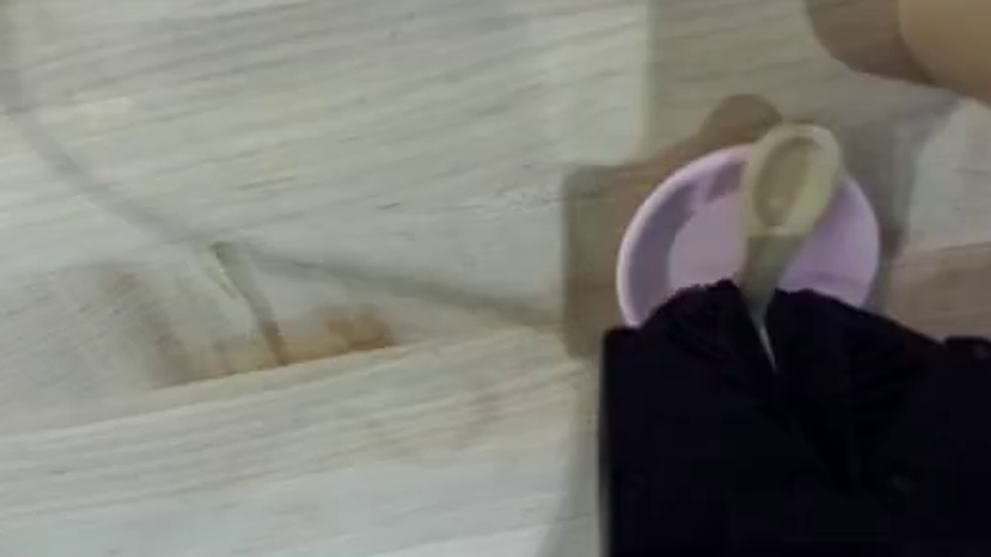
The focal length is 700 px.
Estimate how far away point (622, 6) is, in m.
0.183
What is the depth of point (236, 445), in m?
0.237
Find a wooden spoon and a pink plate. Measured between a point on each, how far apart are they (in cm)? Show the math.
Wooden spoon: at (792, 171), depth ~ 19.8 cm
Pink plate: at (682, 251), depth ~ 21.0 cm
Gap across the image ~ 3.8 cm
Depth gap = 21.0 - 19.8 = 1.2 cm
Distance = sqrt(gap across the image**2 + depth gap**2) = sqrt(3.8**2 + 1.2**2) = 4.0 cm
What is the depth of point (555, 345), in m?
0.229
